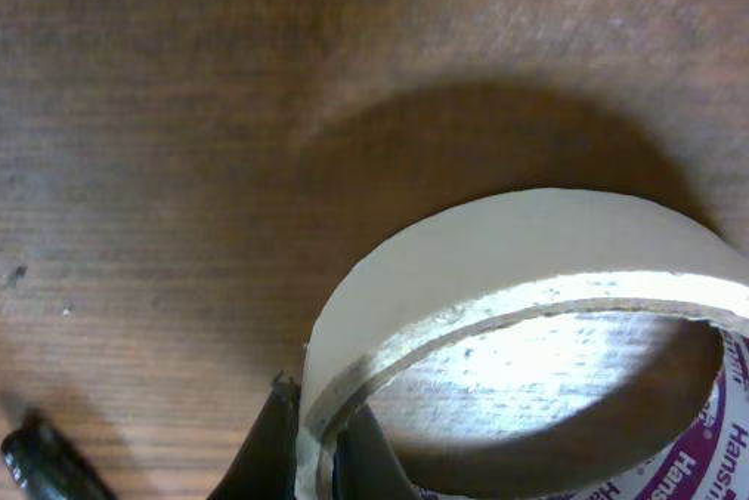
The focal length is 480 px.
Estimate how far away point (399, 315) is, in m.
0.067
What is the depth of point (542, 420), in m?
0.105
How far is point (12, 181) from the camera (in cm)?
8.4
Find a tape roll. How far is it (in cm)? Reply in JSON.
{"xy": [538, 253], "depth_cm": 6.4}
